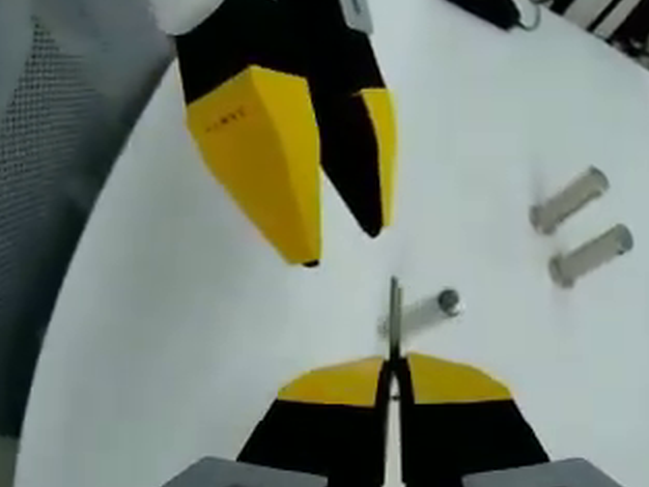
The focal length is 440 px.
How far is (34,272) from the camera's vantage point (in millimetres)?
219

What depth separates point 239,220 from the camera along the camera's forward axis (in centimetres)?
24.2

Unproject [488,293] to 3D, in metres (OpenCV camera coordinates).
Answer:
(0.102, 0.034, 0.264)

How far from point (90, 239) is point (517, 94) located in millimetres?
355

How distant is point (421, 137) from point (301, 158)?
0.727ft

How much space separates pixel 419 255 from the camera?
0.262m

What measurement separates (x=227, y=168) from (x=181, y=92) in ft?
0.632

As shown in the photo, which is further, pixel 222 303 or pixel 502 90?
pixel 502 90

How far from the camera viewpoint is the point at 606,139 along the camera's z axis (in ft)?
1.200

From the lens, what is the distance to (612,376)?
0.261 meters

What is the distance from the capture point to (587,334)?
0.269m

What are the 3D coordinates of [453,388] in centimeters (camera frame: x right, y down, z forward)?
(2.7, 3.3, 9.2)

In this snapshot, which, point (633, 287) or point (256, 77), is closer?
point (256, 77)

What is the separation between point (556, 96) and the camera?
36.8 cm

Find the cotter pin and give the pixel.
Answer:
(397, 311)

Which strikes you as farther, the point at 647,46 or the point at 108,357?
the point at 647,46

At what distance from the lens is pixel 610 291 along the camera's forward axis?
11.44 inches

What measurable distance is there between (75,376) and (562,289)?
306mm
